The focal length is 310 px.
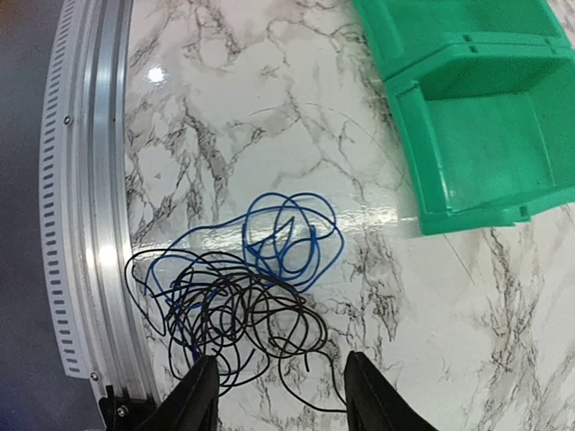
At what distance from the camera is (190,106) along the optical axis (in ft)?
0.856

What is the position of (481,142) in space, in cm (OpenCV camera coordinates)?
(17.8, -6.3, 23.1)

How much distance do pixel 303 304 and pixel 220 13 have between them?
28.8 centimetres

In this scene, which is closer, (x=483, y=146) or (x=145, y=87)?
(x=483, y=146)

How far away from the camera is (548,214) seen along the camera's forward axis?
22.1 centimetres

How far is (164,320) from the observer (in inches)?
9.72

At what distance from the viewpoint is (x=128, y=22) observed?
281mm

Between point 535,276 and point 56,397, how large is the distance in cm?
53.3

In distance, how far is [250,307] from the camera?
24.0cm

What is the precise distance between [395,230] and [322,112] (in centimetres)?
11.4

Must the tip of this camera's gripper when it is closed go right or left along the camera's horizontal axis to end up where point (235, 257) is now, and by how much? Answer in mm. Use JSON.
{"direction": "left", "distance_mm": 37}

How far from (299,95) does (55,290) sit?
316 mm

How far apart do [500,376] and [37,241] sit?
50.0 centimetres

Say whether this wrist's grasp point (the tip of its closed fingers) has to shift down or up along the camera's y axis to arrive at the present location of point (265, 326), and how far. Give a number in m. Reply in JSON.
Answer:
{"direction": "down", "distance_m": 0.039}

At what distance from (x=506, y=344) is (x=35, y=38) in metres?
0.688

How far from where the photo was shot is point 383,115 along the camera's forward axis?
9.60 inches

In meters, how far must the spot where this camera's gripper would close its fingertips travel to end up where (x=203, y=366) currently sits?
0.027

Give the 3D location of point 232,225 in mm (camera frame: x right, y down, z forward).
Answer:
(-39, 10, 248)

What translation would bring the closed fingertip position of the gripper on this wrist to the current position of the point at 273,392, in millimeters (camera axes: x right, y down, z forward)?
(-7, 101, 140)

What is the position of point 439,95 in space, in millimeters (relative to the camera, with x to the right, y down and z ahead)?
(135, -99, 225)

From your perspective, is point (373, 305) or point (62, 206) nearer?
point (373, 305)

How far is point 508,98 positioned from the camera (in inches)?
9.05

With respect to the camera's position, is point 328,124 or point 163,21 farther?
point 163,21

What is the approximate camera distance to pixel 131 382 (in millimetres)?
248

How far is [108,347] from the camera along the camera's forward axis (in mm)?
253
